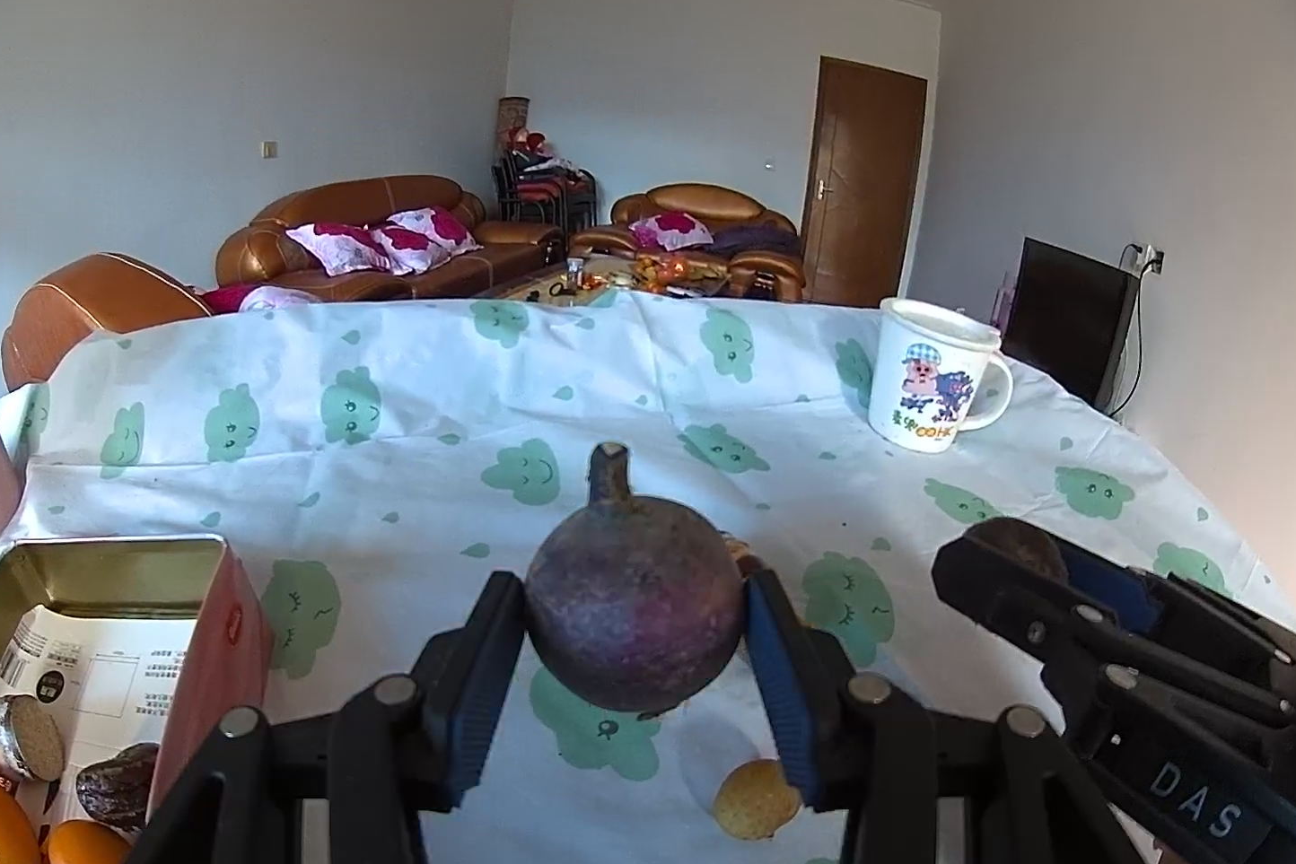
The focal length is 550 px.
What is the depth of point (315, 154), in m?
2.36
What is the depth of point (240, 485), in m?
0.26
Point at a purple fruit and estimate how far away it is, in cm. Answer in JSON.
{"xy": [635, 586], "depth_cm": 9.8}
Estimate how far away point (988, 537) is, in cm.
12.5
